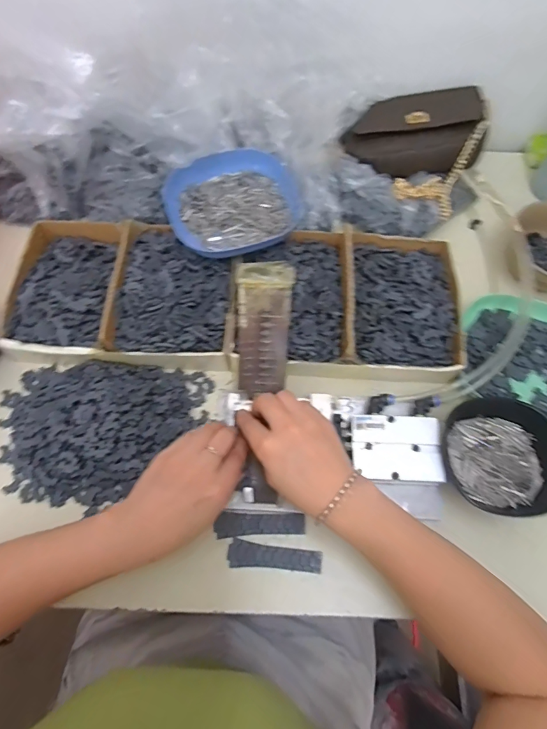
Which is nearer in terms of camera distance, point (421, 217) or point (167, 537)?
point (167, 537)

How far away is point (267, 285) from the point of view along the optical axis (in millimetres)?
416

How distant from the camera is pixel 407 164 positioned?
20.81 inches

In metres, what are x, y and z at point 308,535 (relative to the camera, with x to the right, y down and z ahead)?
(0.033, 0.161, 0.399)

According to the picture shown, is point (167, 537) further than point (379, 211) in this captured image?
No

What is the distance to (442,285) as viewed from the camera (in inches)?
18.93

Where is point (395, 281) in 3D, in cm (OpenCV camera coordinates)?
(14.1, -9.5, 48.8)

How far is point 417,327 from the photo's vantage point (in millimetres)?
448

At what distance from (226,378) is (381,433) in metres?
0.173

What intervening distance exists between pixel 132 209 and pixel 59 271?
0.111 m

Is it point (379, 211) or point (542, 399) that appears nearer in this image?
point (542, 399)

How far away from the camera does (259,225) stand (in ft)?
1.587

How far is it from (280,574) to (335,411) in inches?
6.26

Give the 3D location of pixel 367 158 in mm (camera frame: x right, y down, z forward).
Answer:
(118, -259, 534)

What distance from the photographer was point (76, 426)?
401 millimetres

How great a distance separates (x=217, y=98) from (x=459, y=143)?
29.7 centimetres

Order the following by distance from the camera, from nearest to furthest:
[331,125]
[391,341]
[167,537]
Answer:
1. [167,537]
2. [391,341]
3. [331,125]

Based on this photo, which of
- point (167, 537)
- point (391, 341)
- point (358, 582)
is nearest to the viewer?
point (167, 537)

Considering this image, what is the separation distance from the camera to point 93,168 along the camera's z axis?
51.6cm

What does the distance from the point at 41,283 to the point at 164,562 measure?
327 millimetres

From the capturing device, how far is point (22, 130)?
0.428 meters

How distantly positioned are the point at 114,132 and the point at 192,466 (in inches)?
16.57

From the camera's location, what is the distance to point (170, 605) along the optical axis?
37.4 centimetres
